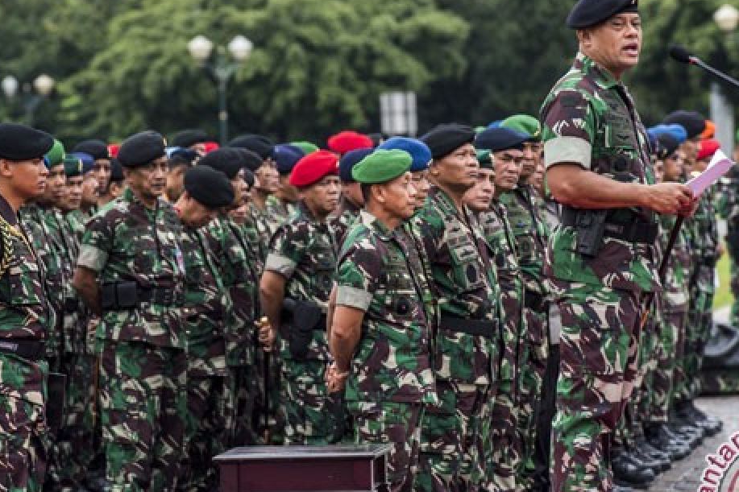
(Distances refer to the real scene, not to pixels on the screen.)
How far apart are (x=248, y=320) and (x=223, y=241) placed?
464 mm

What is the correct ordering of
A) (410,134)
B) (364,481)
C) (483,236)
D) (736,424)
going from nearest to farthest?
1. (364,481)
2. (483,236)
3. (736,424)
4. (410,134)

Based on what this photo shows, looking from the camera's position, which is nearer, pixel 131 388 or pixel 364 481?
pixel 364 481

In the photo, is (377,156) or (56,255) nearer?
(377,156)

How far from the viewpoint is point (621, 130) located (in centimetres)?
1117

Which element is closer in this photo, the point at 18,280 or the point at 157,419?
the point at 18,280

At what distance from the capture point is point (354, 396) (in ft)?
45.8

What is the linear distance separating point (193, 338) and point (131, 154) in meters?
1.11

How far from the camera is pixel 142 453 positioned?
1598 cm

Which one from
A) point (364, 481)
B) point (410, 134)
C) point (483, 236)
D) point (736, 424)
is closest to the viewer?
point (364, 481)

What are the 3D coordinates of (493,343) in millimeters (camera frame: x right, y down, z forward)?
(569, 447, 14852)

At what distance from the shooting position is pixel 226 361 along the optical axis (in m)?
17.2

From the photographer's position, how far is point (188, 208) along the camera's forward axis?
55.5 ft

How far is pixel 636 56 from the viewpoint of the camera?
11317 millimetres

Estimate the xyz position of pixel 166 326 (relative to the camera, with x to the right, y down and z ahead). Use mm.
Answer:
(-1014, 402, 16178)

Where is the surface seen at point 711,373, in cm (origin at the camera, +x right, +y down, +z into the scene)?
(269, 100, 2550)

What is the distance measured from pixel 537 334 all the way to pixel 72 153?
3937mm

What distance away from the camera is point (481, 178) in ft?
50.3

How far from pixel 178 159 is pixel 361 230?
5724mm

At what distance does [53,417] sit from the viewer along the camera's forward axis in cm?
1362

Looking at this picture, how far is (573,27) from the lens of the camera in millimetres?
11172

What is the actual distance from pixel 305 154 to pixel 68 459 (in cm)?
323

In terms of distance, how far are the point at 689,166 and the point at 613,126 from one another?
11186mm
